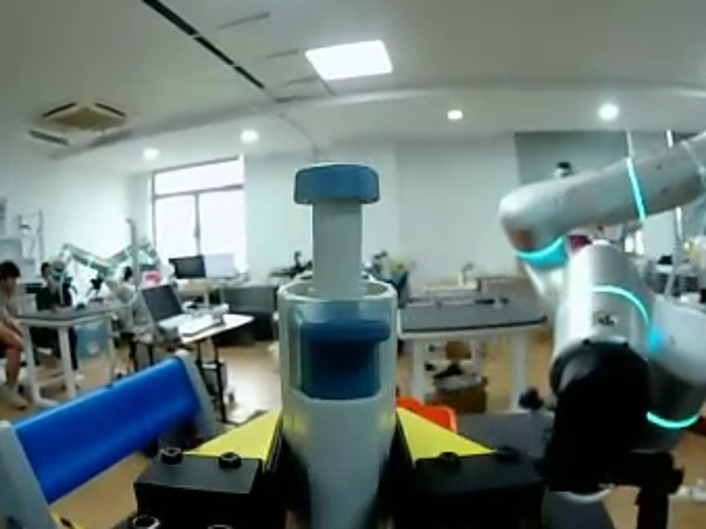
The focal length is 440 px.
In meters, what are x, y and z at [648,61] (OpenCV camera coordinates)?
(2.688, -1.784, 3.018)

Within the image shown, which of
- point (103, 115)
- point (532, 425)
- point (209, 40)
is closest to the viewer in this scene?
point (532, 425)

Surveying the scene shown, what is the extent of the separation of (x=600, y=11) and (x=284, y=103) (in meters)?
2.985

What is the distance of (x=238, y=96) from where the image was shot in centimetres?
388.7

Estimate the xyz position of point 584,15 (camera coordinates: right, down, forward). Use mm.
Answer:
(1649, -1723, 2442)

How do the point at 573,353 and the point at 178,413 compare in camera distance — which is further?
the point at 178,413

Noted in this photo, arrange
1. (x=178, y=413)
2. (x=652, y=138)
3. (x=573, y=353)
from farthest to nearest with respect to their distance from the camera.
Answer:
(x=652, y=138) > (x=178, y=413) > (x=573, y=353)

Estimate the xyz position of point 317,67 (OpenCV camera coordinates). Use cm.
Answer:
(-27.6, -158.4, 331.2)

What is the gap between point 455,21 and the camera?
268.6 centimetres

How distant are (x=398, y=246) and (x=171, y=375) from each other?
199.41 inches

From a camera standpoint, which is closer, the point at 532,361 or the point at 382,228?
the point at 532,361

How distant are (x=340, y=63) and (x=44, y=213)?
3.878 m

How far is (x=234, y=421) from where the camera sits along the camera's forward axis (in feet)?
9.254

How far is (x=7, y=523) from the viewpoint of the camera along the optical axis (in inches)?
8.84

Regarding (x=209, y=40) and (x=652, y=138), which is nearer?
(x=209, y=40)

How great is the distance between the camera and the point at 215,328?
240.3 centimetres

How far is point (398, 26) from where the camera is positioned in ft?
9.020

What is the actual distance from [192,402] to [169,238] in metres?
5.939

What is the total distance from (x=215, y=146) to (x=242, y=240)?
1.318m

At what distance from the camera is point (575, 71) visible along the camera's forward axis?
3.476 meters

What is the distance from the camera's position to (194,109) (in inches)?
160.38

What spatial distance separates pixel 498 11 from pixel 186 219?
190.33 inches

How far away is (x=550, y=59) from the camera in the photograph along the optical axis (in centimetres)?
325.9
